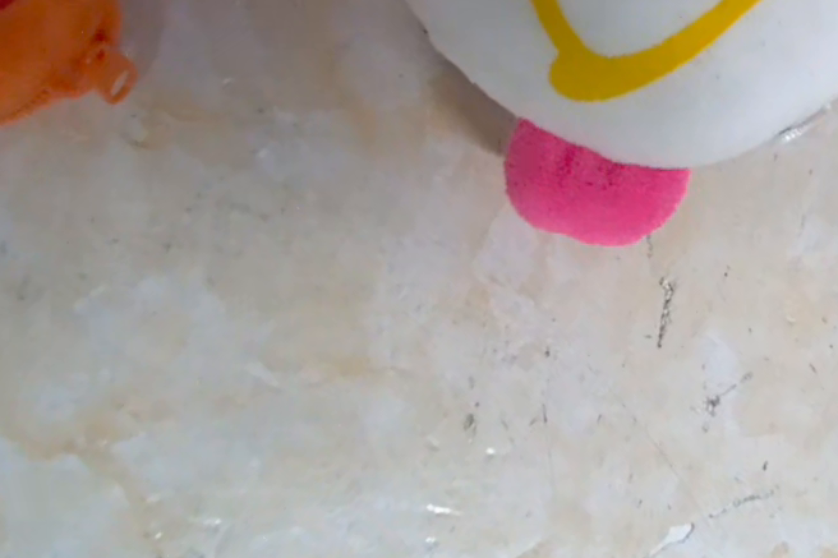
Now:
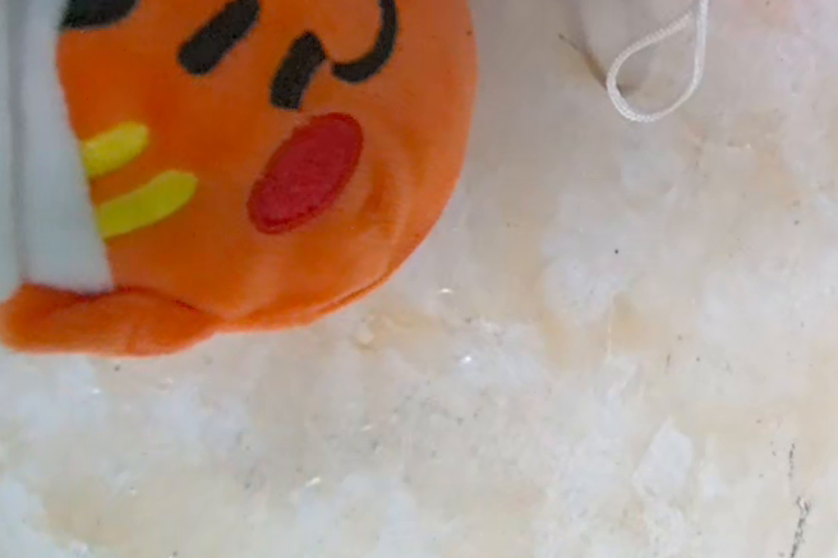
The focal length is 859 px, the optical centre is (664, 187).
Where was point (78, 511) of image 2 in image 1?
out of view
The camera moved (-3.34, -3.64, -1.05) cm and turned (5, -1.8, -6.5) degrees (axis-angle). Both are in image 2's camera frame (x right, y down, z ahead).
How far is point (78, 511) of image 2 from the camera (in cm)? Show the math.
Match in image 1: out of view, so can't triangulate
Estimated depth ≈ 16.0 cm
